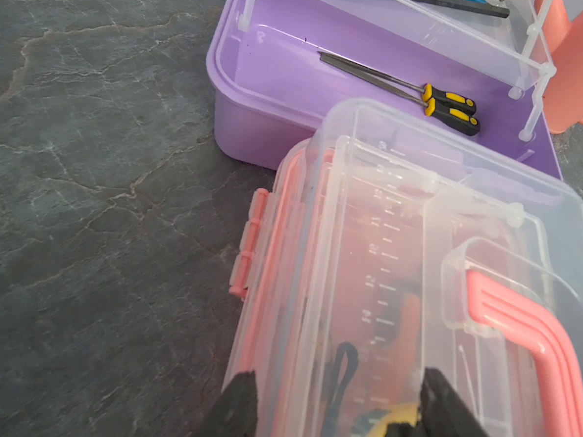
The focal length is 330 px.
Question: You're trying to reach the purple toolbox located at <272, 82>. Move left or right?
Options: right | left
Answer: left

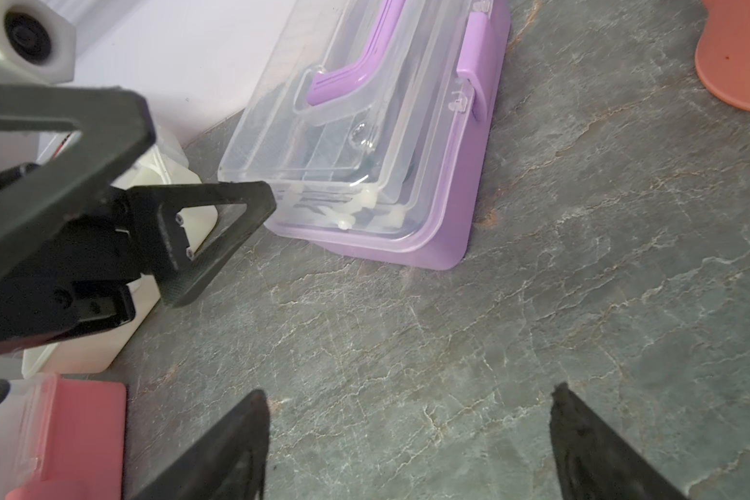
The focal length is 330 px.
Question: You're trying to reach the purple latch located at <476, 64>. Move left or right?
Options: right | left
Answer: right

